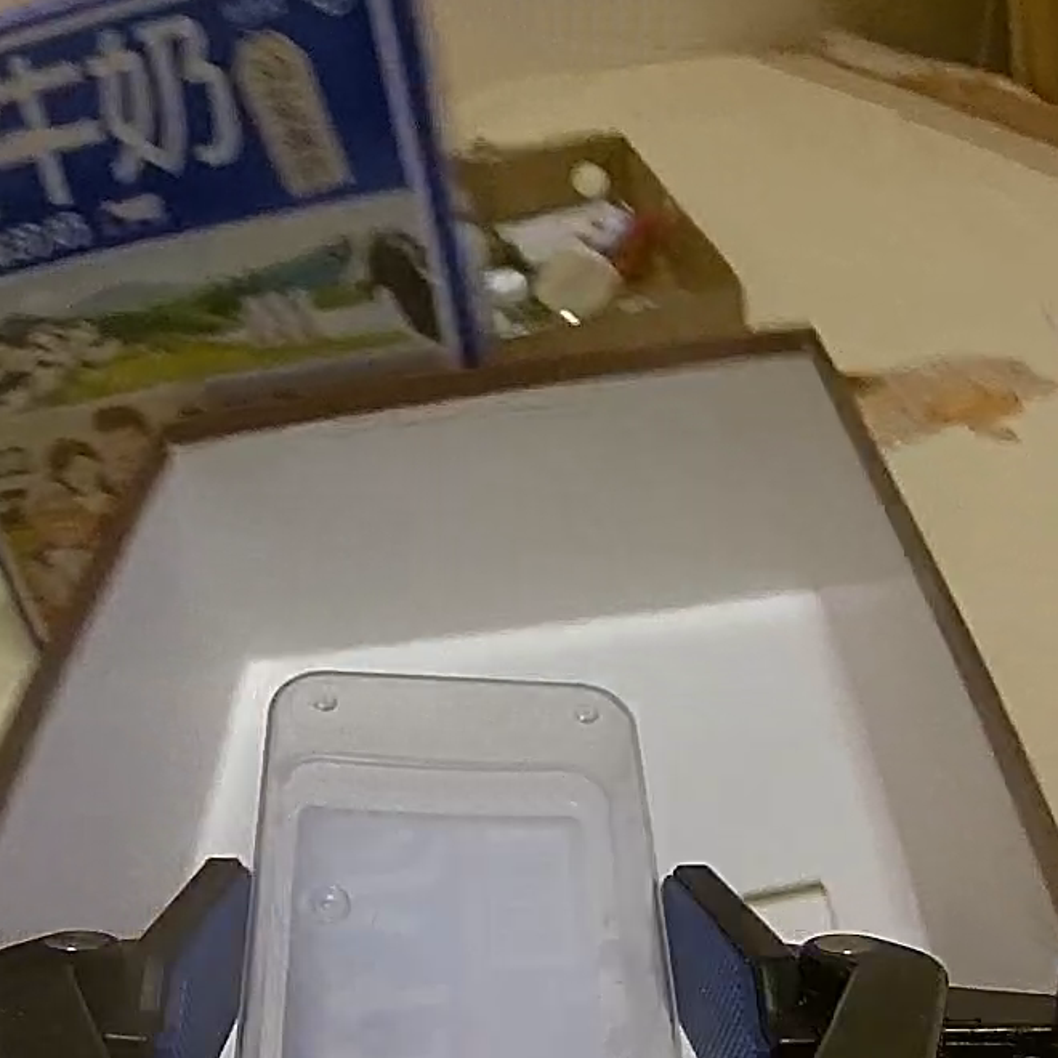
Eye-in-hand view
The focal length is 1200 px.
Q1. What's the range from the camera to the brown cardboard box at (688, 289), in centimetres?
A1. About 67.8 centimeters from the camera.

